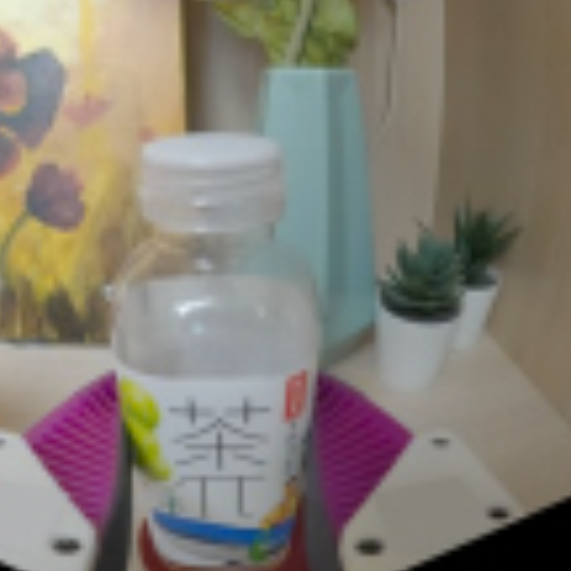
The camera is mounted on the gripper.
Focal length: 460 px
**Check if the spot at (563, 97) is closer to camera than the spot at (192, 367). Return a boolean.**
false

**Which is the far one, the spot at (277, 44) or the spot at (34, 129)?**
the spot at (34, 129)

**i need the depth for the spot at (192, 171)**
~101 mm

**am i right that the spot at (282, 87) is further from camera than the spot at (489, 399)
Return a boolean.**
false

